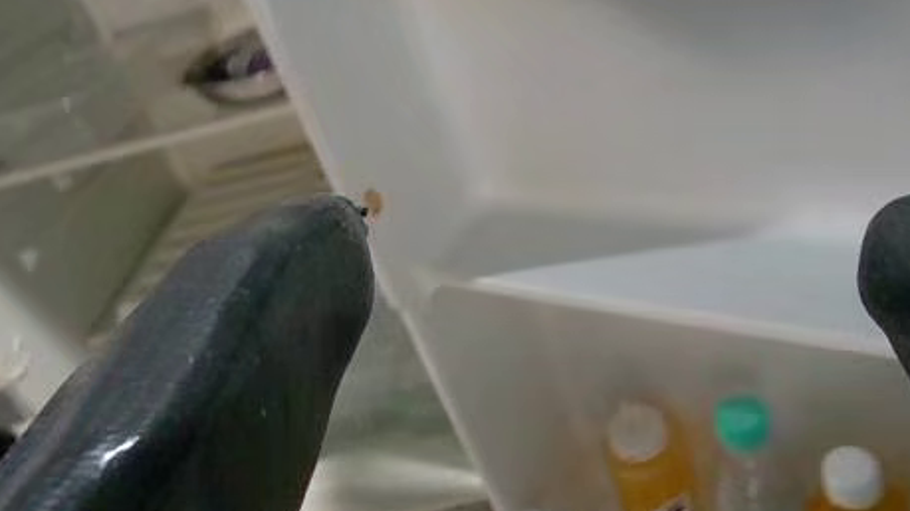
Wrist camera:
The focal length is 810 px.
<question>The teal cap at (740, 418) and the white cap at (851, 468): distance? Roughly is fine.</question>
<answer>6 centimeters</answer>
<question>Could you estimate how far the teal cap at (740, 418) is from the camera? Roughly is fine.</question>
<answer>46 centimeters</answer>
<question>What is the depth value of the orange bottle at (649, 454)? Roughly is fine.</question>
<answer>53 centimeters</answer>
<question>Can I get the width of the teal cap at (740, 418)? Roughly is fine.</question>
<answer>3 centimeters</answer>
